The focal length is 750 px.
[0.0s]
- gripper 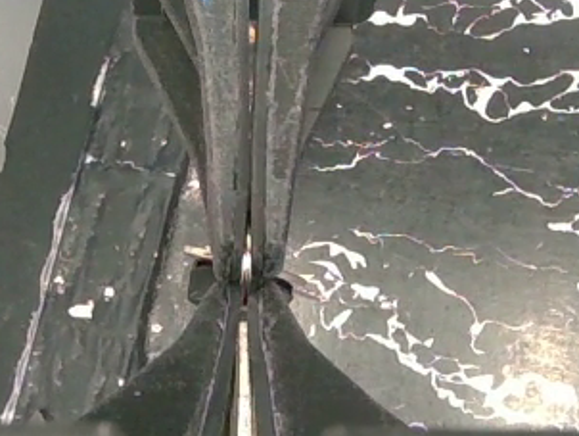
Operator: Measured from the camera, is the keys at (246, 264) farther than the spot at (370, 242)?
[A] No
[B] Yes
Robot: A
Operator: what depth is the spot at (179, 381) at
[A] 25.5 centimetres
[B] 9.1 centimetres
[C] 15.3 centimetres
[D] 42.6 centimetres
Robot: B
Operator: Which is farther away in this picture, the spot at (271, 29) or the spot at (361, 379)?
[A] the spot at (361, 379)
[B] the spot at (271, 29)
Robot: A
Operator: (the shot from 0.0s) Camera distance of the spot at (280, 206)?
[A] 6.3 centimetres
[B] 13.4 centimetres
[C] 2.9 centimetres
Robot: B
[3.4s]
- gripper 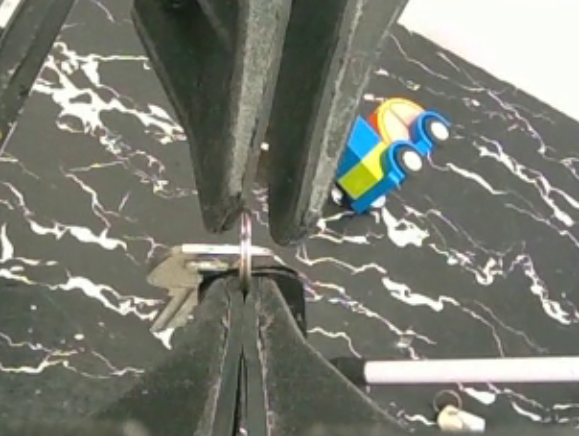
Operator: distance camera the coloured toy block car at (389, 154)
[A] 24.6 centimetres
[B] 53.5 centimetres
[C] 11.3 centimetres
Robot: B
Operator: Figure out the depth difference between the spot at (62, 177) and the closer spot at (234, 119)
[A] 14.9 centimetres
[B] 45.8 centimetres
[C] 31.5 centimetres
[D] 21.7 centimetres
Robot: C
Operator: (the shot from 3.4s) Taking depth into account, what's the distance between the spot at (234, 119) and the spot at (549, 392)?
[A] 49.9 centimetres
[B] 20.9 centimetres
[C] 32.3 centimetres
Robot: A
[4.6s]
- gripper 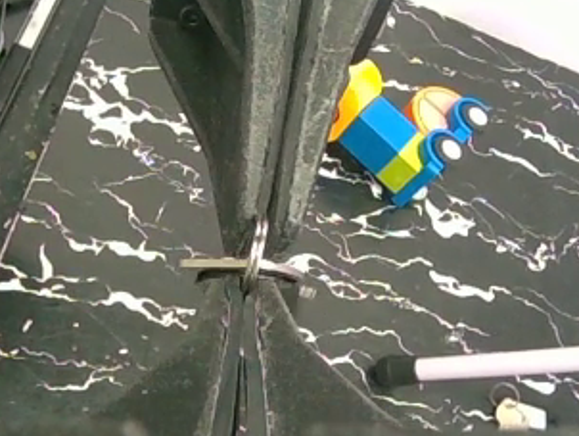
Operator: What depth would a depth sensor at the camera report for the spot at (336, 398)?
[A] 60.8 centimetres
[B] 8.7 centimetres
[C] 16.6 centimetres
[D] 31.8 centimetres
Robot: B
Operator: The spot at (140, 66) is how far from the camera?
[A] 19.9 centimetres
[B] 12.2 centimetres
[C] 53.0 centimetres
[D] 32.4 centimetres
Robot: C
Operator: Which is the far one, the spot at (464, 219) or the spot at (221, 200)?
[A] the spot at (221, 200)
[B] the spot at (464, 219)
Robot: B
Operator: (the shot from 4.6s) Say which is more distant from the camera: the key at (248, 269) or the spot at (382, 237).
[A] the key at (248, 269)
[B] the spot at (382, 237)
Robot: B
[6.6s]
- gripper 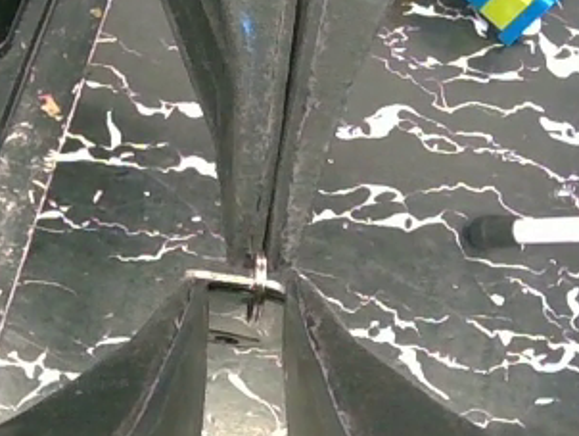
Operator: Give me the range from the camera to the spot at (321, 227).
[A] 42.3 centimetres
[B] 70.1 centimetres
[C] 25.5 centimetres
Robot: A
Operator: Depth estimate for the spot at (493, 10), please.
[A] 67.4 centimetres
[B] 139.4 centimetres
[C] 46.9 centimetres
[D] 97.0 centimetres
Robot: C
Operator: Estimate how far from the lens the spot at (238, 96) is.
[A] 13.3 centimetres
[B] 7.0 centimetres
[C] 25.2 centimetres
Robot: A
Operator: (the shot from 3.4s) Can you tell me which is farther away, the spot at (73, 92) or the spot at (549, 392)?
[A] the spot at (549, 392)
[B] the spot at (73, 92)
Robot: A
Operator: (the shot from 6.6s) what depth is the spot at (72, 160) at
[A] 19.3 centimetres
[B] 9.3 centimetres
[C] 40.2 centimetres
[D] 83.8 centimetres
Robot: C
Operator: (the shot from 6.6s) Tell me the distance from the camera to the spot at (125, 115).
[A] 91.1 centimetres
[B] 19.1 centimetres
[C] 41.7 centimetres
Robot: C
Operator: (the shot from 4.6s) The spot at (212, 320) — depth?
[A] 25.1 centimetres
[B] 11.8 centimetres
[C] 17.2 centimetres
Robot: B
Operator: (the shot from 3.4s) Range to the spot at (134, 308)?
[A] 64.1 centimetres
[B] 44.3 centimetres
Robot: B
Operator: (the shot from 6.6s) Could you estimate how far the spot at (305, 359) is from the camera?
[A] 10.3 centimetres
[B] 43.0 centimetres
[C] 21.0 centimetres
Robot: A
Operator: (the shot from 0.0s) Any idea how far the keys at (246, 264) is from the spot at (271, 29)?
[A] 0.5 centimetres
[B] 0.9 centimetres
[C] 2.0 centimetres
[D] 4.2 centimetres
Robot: D
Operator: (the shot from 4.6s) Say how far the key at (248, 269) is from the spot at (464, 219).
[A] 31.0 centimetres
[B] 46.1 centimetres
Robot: B
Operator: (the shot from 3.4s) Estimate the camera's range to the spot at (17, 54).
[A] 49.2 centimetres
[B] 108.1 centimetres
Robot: A
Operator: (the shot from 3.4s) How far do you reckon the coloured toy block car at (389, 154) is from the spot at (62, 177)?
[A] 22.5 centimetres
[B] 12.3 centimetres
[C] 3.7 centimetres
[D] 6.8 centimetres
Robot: A
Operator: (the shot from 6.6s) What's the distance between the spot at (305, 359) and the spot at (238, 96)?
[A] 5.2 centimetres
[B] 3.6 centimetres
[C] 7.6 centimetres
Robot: A
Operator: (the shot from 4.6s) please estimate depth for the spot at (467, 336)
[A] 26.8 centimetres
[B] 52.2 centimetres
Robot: B
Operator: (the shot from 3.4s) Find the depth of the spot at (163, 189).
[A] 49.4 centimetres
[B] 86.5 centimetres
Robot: A
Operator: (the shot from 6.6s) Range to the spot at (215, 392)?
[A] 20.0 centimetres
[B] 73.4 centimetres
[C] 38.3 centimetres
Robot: C
